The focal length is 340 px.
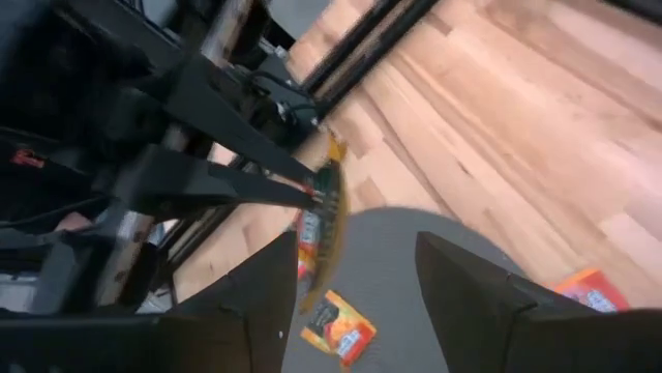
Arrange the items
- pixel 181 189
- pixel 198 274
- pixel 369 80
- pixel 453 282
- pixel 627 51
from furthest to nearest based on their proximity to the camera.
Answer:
pixel 198 274, pixel 369 80, pixel 627 51, pixel 181 189, pixel 453 282

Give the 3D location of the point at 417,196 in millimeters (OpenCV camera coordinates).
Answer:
(104, 9, 390)

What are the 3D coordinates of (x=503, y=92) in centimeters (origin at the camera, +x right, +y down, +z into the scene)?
(19.2, -10.4, 36.4)

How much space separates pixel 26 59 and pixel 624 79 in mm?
421

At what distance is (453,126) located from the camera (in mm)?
387

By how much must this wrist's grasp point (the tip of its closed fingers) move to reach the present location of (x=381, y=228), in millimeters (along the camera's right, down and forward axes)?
(54, 30, 295)

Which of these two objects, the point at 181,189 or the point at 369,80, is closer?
the point at 181,189

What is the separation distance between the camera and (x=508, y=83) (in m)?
0.36

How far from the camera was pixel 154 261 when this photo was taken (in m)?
0.19

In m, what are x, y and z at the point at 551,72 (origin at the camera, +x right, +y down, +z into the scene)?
(0.230, -0.119, 0.340)

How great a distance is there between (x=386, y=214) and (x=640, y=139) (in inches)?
9.55

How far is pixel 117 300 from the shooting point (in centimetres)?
16.1

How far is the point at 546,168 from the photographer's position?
31.9cm

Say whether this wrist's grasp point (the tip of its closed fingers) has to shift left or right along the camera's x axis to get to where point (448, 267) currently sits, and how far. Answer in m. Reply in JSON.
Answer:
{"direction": "right", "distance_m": 0.020}

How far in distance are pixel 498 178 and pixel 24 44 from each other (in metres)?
0.36

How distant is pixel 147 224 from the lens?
159 mm

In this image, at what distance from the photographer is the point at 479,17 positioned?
15.94 inches

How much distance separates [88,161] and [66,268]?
4.6 cm

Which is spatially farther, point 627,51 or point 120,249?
point 627,51

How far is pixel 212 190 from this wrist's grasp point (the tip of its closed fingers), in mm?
73

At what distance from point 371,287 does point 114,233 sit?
0.29 m

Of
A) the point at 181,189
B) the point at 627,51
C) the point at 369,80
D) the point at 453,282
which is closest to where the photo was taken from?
the point at 453,282

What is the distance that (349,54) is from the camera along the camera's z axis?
507 millimetres

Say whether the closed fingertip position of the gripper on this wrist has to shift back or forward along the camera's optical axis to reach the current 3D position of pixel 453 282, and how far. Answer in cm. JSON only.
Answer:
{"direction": "back", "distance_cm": 2.8}

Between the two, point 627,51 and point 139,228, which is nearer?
point 139,228

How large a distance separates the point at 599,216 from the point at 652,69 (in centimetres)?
13.7

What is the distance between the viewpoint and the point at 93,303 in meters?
0.15
